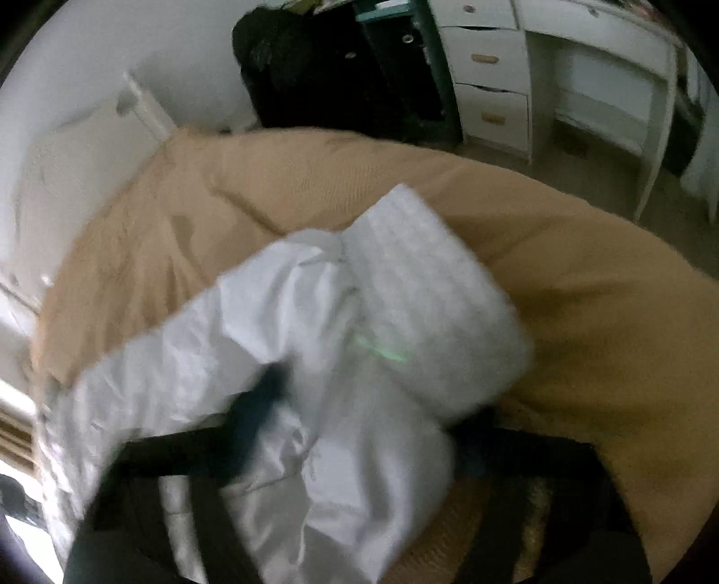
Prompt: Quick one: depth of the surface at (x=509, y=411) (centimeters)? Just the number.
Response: 8.8

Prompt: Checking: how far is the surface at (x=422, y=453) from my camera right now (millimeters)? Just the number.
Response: 73

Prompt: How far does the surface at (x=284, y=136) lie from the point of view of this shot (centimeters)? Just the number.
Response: 23.2

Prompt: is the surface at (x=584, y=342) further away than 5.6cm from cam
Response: yes

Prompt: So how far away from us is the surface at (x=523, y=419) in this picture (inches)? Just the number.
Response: 3.3

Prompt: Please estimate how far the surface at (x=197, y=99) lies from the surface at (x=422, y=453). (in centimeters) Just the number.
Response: 168.0

